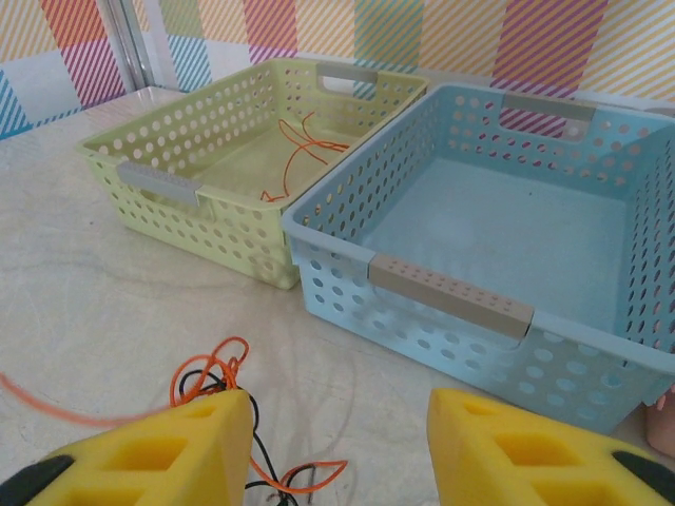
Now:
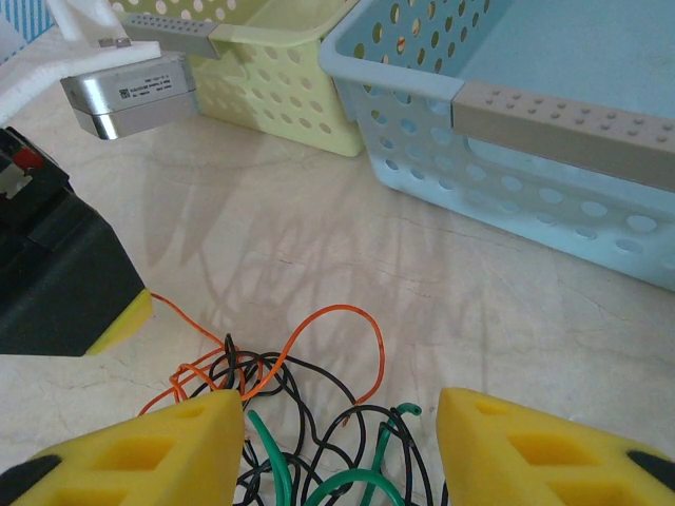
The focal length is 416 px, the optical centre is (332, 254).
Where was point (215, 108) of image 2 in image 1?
[172, 237]
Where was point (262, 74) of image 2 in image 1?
[227, 221]
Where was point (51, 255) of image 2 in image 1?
moved
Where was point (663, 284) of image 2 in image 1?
[495, 392]
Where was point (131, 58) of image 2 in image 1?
moved
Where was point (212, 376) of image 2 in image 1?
hidden
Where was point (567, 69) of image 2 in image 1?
[436, 246]
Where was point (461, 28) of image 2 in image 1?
[369, 210]
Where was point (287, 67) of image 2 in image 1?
[250, 221]
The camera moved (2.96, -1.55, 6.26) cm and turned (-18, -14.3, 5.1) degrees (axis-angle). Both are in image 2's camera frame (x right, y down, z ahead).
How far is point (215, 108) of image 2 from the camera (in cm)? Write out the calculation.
Match in image 1: (172, 237)
Lens distortion: small
Without the rotation = (172, 237) rotated by (18, 14.3, -5.1) degrees = (271, 115)
Parallax in x = 271 − 215 = 56 px
Pixels from centre = 271 − 332 = -61 px
Depth = (focal length × move right − pixels from centre × move ahead) / parallax = (416 × 2.96 − (-61) × 6.26) / 56 = (1231.36 − (-381.86)) / 56 = 1613.22 / 56 = 28.8 cm
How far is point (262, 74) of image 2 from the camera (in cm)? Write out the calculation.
Match in image 1: (227, 221)
Lens distortion: small
Without the rotation = (227, 221) rotated by (18, 14.3, -5.1) degrees = (321, 90)
Parallax in x = 321 − 262 = 59 px
Pixels from centre = 321 − 332 = -11 px
Depth = (focal length × move right − pixels from centre × move ahead) / parallax = (416 × 2.96 − (-11) × 6.26) / 59 = (1231.36 − (-68.86)) / 59 = 1300.22 / 59 = 22.0 cm
